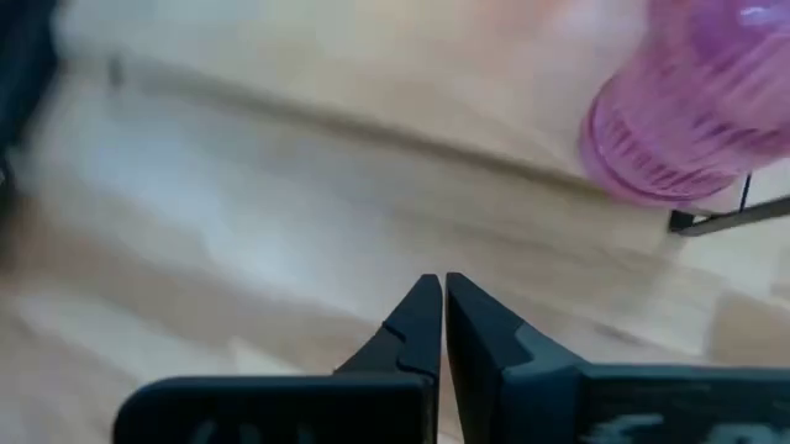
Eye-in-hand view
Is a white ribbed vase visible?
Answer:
Nope
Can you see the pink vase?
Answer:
Yep
